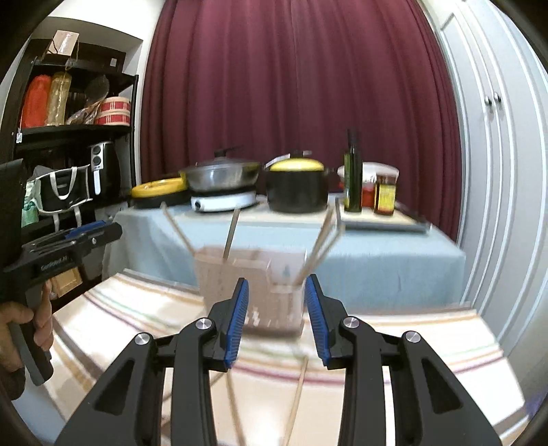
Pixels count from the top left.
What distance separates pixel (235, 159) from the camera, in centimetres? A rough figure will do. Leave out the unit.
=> 72
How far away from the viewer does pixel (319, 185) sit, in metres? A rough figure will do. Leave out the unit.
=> 0.65
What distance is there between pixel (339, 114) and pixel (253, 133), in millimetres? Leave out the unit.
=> 442
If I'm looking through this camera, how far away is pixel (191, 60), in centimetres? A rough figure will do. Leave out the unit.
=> 89
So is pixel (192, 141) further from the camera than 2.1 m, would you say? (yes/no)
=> no
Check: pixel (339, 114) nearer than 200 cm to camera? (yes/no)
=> yes
